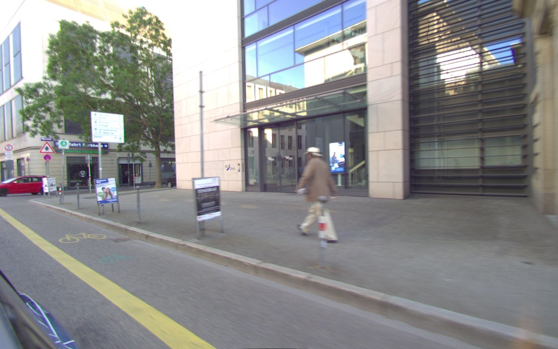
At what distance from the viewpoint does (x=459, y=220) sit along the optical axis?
6637mm

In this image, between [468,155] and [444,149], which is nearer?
[468,155]

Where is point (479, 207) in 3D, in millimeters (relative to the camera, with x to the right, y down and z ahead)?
(5739, 923, 8126)

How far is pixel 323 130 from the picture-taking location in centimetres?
3316

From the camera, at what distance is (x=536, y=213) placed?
6.94m

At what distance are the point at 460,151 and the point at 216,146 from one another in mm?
11992

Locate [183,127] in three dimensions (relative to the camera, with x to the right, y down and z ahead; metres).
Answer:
(-6.07, -2.97, 19.24)

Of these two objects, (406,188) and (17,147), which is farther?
(17,147)

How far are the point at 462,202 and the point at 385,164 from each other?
2.59m

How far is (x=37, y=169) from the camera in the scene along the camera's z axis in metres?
27.8

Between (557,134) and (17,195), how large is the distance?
30481 mm

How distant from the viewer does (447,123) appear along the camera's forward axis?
32.7 feet

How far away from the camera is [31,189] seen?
22897 mm

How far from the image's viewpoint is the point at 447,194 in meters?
9.89

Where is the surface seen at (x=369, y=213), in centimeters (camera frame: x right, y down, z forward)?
(263, 108, 803)

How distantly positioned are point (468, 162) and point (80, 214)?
14.1 metres

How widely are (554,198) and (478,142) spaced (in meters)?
3.37

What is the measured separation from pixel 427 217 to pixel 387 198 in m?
3.18

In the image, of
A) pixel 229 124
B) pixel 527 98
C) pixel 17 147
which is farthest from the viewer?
pixel 17 147

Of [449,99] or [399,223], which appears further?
[449,99]

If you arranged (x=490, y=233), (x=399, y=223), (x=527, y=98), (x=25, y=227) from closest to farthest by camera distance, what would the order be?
(x=490, y=233) < (x=399, y=223) < (x=527, y=98) < (x=25, y=227)

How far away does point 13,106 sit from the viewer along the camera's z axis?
104ft

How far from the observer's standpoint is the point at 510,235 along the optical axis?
5203 millimetres
